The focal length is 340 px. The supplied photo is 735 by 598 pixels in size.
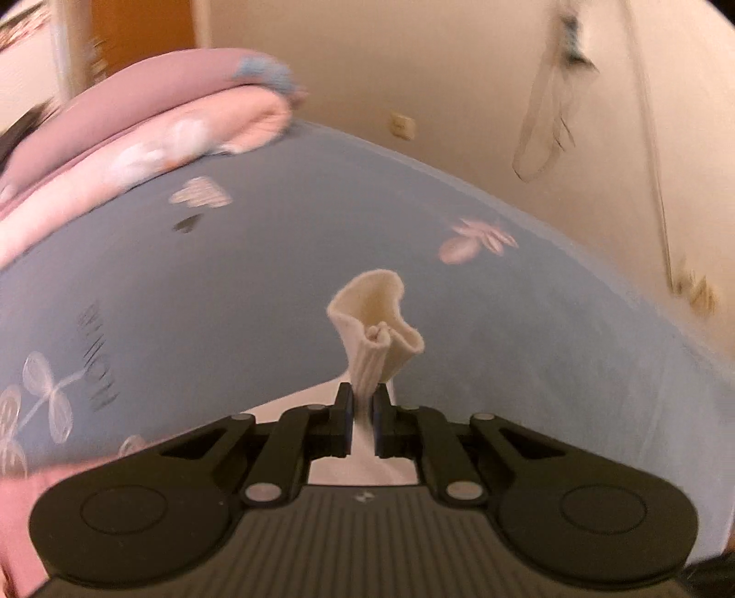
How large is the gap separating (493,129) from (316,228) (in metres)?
0.827

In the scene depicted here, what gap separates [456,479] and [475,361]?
0.799 feet

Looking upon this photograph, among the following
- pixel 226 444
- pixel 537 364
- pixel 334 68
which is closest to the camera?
pixel 226 444

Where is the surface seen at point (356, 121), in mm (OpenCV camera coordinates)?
(-32, -797, 1296)

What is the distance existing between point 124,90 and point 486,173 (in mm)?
1048

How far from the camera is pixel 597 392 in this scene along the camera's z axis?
0.269m

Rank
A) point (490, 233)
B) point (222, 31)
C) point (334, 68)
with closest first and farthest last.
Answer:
point (490, 233), point (334, 68), point (222, 31)

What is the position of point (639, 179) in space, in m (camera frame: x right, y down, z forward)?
(0.758, -0.359, 0.665)

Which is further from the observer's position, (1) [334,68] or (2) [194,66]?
(1) [334,68]

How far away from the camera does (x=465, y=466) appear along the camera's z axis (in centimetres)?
6.7

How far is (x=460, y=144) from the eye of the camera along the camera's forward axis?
3.390ft

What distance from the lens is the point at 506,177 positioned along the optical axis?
3.231 feet

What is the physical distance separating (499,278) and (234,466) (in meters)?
0.353

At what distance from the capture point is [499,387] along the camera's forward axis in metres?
0.275

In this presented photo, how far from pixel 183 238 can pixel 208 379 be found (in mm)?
222

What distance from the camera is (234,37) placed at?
1.552 metres

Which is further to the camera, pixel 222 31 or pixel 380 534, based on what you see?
pixel 222 31

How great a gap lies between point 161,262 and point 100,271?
0.101m

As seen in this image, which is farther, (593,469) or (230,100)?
(230,100)

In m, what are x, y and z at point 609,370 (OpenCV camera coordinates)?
(0.253, 0.062, 0.284)

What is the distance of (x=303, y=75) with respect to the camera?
1350 millimetres

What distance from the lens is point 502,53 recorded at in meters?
0.732

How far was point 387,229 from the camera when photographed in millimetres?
416
